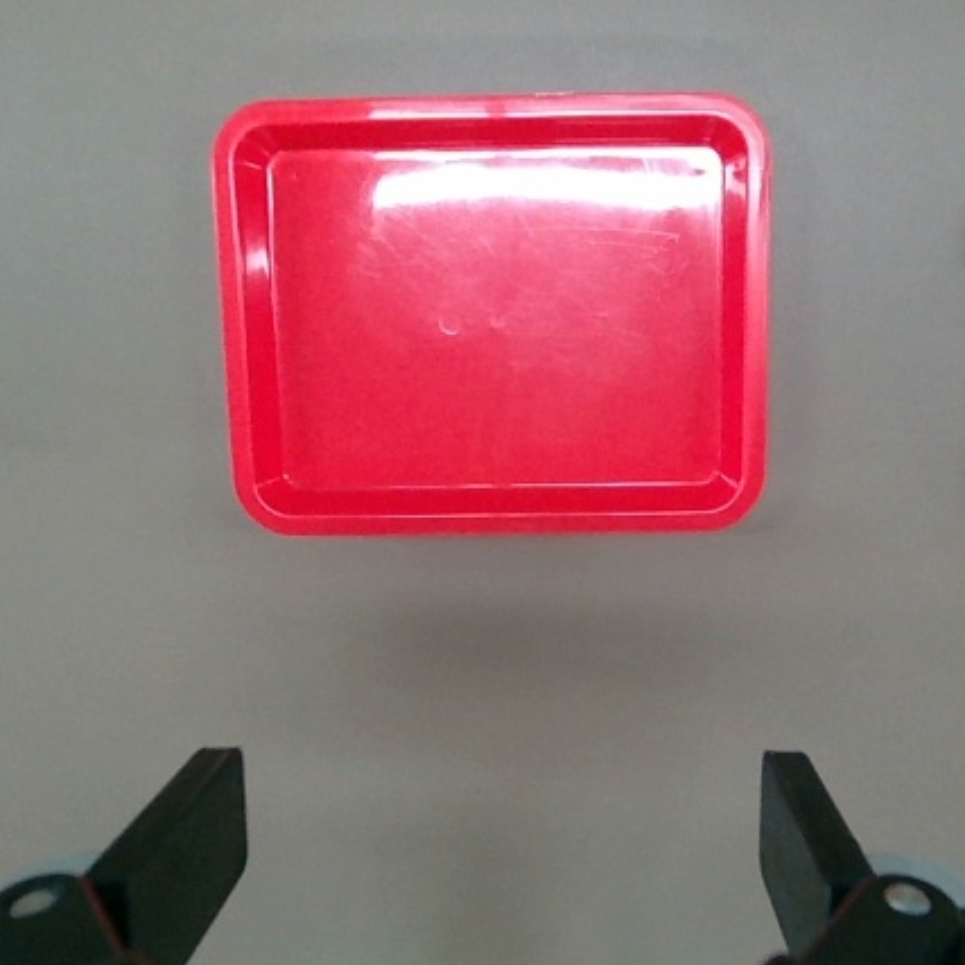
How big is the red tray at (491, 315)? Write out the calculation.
True size ≈ 33.7 cm
Opposite edges: (225, 316), (770, 311)
Size in the image = √((770 - 225)² + (316 - 311)²) = 545 px
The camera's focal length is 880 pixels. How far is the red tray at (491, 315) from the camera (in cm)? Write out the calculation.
Depth = focal length × true size / size in the image = 880 × 33.7 / 545 = 54.4 cm
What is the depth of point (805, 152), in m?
0.553
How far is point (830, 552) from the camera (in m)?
0.594
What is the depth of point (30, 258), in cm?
56.6
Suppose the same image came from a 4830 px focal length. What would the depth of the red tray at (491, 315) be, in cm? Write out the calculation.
Depth = focal length × true size / size in the image = 4830 × 33.7 / 545 = 298.7 cm
